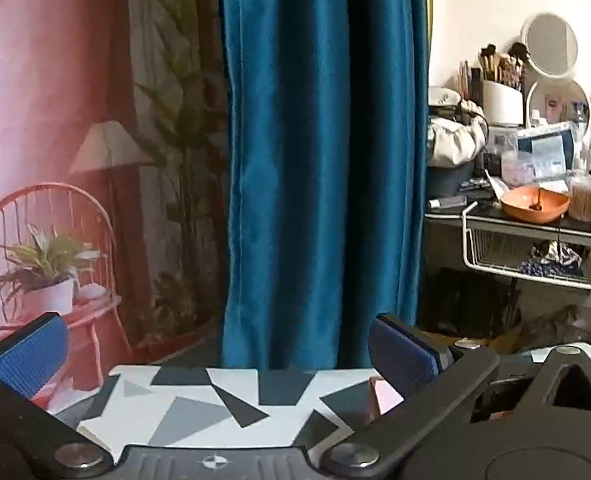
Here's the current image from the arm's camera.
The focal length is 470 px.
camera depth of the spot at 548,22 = 1.031m
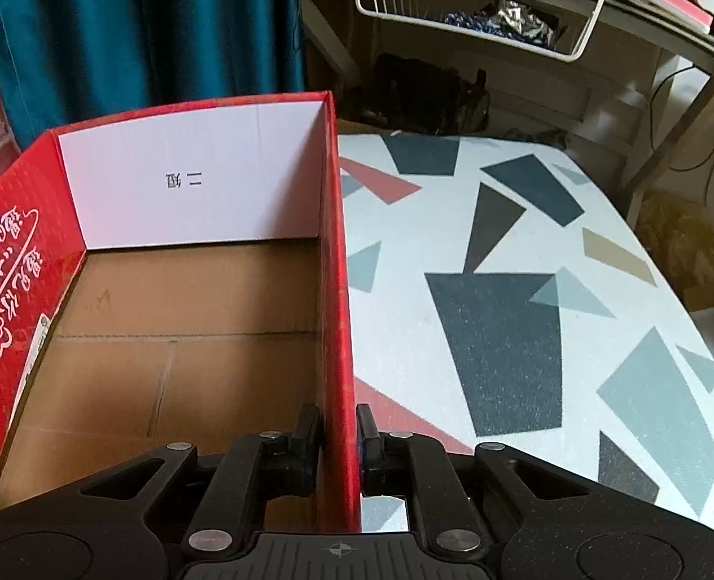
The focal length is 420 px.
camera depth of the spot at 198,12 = 0.445m
